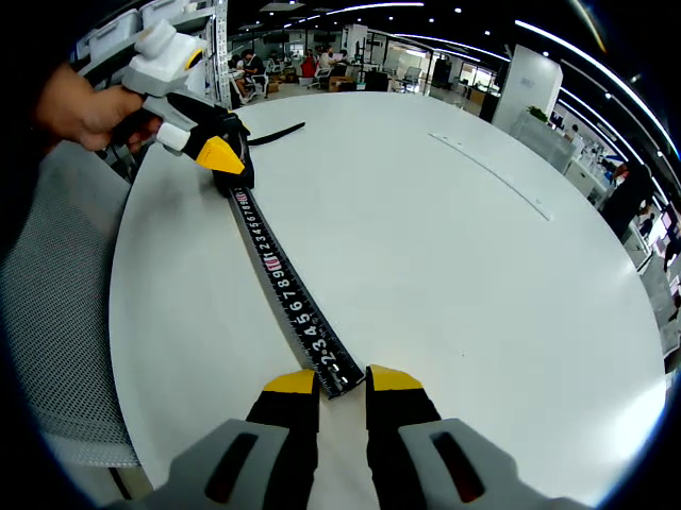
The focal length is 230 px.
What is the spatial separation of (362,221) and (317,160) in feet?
0.425

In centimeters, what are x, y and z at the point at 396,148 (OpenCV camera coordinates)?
(8.4, -18.5, 32.3)

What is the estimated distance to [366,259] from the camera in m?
0.181

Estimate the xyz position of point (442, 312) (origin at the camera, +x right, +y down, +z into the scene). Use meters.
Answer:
(0.074, 0.038, 0.156)

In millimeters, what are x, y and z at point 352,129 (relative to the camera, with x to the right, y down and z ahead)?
(15, -249, 365)

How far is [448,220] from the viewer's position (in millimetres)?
221

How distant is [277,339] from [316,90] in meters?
4.825

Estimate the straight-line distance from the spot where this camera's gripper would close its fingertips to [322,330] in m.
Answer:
0.027

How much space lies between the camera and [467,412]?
0.109m

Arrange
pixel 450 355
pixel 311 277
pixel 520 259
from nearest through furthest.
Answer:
pixel 450 355 → pixel 311 277 → pixel 520 259

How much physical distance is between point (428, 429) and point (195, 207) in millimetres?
277

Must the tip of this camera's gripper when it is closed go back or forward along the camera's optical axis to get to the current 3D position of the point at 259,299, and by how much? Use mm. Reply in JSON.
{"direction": "forward", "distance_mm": 27}

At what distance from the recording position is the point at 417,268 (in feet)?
0.590

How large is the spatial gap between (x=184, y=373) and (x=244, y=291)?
0.078 m

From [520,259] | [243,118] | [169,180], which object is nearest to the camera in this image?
[520,259]

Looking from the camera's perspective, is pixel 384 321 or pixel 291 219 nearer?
pixel 384 321

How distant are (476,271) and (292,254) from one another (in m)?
0.164

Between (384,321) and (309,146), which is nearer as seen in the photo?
(384,321)

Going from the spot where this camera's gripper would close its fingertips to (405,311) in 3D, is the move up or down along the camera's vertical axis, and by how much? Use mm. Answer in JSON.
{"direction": "up", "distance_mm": 27}

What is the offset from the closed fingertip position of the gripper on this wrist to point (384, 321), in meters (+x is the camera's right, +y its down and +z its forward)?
(0.024, -0.021, 0.024)

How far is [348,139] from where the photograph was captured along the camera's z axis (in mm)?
330

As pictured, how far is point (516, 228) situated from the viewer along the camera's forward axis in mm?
231

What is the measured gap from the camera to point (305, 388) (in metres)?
0.082

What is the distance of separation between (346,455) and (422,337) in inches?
3.69

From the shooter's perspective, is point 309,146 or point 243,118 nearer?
point 309,146

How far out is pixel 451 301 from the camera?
0.533 ft

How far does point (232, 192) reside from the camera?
8.31 inches
